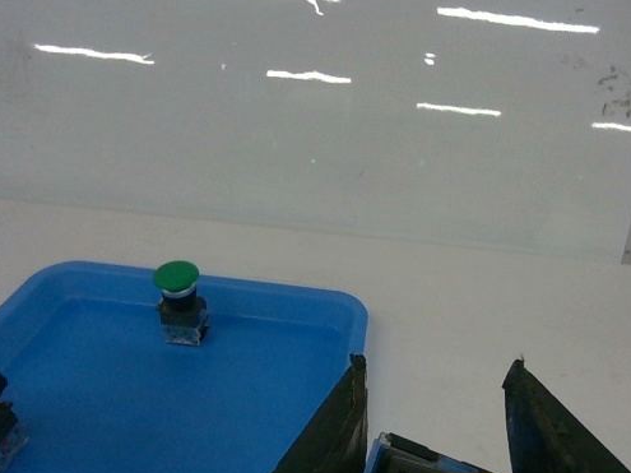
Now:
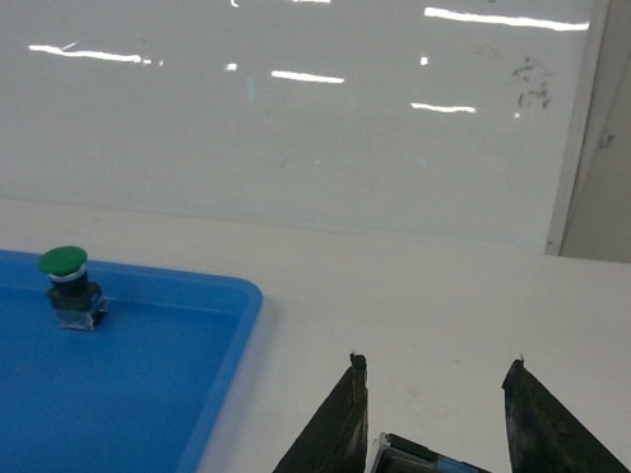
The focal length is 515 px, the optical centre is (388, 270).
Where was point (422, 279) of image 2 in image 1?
[509, 290]
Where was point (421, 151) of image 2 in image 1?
[502, 160]
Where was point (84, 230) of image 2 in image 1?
[165, 241]
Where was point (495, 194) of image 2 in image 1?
[574, 203]
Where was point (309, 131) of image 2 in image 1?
[390, 141]
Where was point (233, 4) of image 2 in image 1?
[318, 12]
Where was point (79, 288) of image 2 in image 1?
[190, 304]
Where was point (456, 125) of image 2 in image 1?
[540, 135]
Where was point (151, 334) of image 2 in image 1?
[257, 349]
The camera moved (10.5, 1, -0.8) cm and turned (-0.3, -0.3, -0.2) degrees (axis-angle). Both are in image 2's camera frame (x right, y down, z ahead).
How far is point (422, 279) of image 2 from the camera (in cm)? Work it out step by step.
Match in image 1: (509, 290)
Lens distortion: small
Corrected for the turn = (509, 290) rotated by (0.3, 0.3, 0.2) degrees = (512, 288)
Parallax in x = 512 - 422 = 90 px
Pixels from centre = 512 - 388 = 124 px
Depth = (focal length * move right - pixels from centre * move ahead) / parallax = (515 * 10.5 - 124 * (-0.8)) / 90 = (5407.5 - (-99.2)) / 90 = 5506.7 / 90 = 61.2 cm
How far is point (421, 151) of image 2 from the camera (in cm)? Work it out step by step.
Match in image 1: (502, 160)
Lens distortion: small
Corrected for the turn = (502, 160) rotated by (0.3, 0.3, 0.2) degrees = (505, 157)
Parallax in x = 505 - 421 = 84 px
Pixels from centre = 505 - 388 = 117 px
Depth = (focal length * move right - pixels from centre * move ahead) / parallax = (515 * 10.5 - 117 * (-0.8)) / 84 = (5407.5 - (-93.6)) / 84 = 5501.1 / 84 = 65.5 cm
